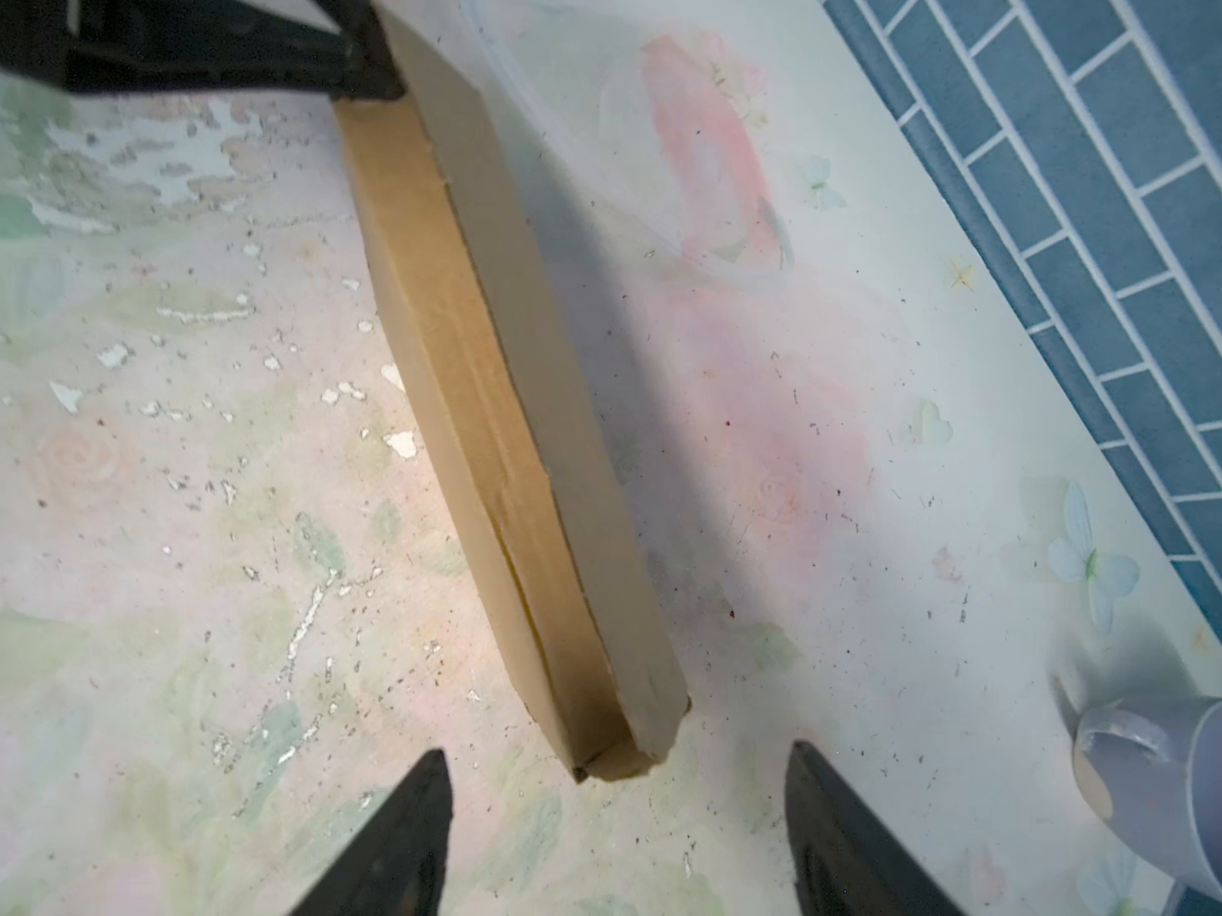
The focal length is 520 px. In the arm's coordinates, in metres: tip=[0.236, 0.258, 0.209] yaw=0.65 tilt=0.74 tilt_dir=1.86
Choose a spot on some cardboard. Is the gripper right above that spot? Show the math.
Cardboard: pixel (467, 308)
Where the gripper would land: (492, 658)
Gap right in the picture ≈ -0.027 m
Gap up in the picture ≈ 0.101 m
Picture right, in the arm's axes = (cos(yaw), sin(yaw)) = (cos(0.65), sin(0.65)) = (0.796, 0.605)
Picture up, in the arm's axes = (-sin(yaw), cos(yaw)) = (-0.605, 0.796)
Move = gap right · picture right + gap up · picture up = -0.027 · (0.796, 0.605) + 0.101 · (-0.605, 0.796) = (-0.083, 0.064) m
Target = tip + move = (0.236, 0.258) + (-0.083, 0.064) = (0.153, 0.322) m
Distance to move = √((-0.083)² + 0.064²) = 0.105 m
Lined up (within 0.02 m)? 0.105 ≥ 0.02, so no
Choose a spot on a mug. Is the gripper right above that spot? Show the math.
Mug: pixel (1180, 767)
Where the gripper would land: (492, 658)
Gap right in the picture ≈ 0.413 m
Gap up in the picture ≈ -0.069 m
Picture right, in the arm's axes = (cos(yaw), sin(yaw)) = (cos(0.65), sin(0.65)) = (0.796, 0.605)
Picture up, in the arm's axes = (-sin(yaw), cos(yaw)) = (-0.605, 0.796)
Move = gap right · picture right + gap up · picture up = 0.413 · (0.796, 0.605) + (-0.069) · (-0.605, 0.796) = (0.370, 0.195) m
Target = tip + move = (0.236, 0.258) + (0.370, 0.195) = (0.606, 0.453) m
Distance to move = √(0.370² + 0.195²) = 0.418 m
Lined up (within 0.02 m)? 0.418 ≥ 0.02, so no
